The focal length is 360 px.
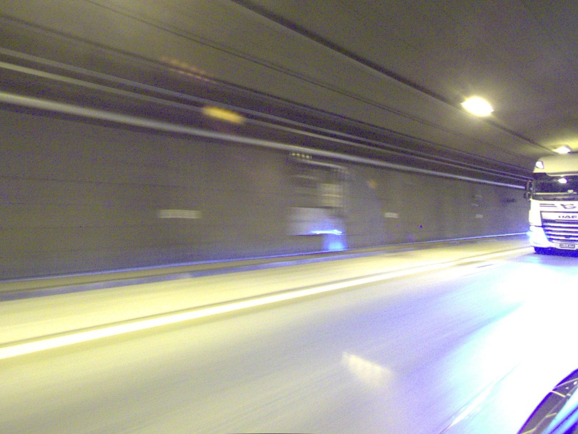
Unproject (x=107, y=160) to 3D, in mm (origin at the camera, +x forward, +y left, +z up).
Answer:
(8004, 4155, 1247)

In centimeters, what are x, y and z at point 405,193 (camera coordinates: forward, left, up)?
(1700, -543, 106)

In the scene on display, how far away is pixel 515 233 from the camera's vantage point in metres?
25.6

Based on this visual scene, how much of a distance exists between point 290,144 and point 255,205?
2.28 metres

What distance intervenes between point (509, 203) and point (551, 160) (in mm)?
13327

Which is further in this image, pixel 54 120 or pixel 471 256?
pixel 471 256

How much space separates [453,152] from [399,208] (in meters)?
6.25

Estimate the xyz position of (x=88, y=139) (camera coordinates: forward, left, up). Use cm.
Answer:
(778, 447, 166)

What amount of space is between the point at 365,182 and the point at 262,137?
19.0 ft

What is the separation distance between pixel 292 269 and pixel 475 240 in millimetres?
14083

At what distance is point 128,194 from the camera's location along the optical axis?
8.32 m

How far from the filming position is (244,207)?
1066 cm

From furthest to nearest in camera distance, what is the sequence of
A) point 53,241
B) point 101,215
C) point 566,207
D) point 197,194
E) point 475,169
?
point 475,169, point 566,207, point 197,194, point 101,215, point 53,241

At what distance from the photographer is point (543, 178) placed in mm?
14367

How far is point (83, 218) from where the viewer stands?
7629mm

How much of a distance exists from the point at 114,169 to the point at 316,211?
6.90 meters

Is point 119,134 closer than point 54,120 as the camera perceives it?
No

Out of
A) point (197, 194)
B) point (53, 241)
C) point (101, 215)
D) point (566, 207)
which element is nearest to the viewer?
point (53, 241)

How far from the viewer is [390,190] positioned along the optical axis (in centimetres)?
1621

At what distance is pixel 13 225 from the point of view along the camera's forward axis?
6793 millimetres

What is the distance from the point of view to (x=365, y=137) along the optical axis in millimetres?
13831

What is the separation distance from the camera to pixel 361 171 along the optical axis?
48.2ft
